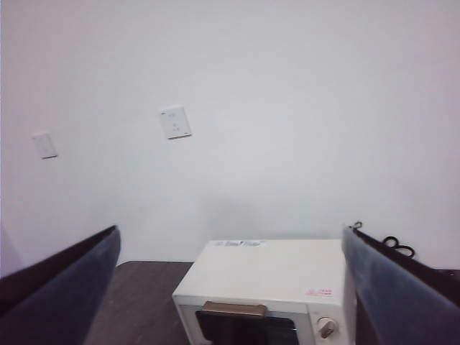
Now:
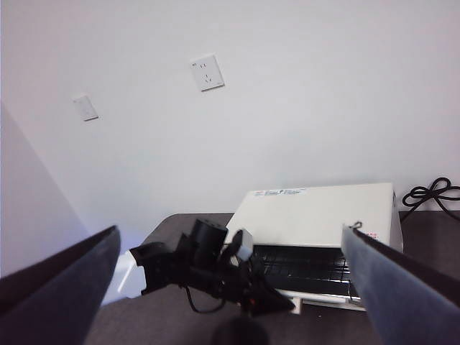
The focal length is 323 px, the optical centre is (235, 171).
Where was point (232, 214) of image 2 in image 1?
[191, 264]
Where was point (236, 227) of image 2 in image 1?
[194, 278]
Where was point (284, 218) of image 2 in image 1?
[242, 271]
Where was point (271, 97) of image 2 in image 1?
[235, 150]
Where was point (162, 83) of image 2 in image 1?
[129, 127]
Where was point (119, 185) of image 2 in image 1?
[71, 228]
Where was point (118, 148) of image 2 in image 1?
[75, 189]
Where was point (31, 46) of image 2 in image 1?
out of view
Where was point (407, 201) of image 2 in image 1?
hidden
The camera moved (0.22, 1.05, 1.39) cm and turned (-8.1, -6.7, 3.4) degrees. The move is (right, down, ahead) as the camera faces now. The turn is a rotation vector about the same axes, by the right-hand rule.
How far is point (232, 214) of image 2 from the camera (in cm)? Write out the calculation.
Match in image 1: (191, 264)
Lens distortion: small
With the camera's turn undone = (191, 264) rotated by (8.1, 6.7, -3.4) degrees = (234, 217)
Disparity in y = 217 - 214 = 3 px, too small to triangulate
Estimated depth ~ 118.3 cm
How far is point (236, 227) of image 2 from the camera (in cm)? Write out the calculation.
Match in image 1: (194, 278)
Lens distortion: small
With the camera's turn undone = (194, 278) rotated by (8.1, 6.7, -3.4) degrees = (238, 230)
Disparity in y = 230 - 227 = 3 px, too small to triangulate
Estimated depth ~ 75.3 cm
